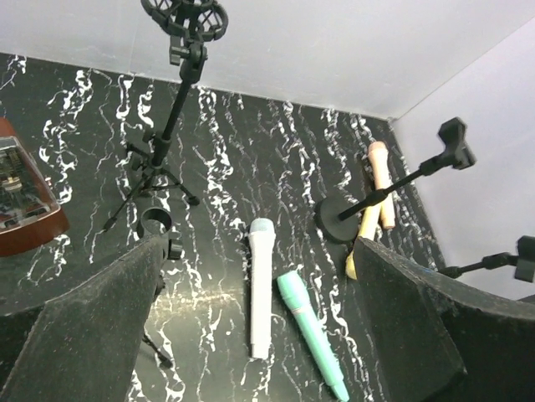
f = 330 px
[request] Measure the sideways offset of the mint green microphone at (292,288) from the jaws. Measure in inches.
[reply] right: 2.2 in
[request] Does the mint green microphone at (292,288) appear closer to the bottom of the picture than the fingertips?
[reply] yes
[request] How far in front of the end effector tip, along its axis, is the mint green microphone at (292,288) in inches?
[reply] 6.7 in
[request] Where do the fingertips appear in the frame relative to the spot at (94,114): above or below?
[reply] below
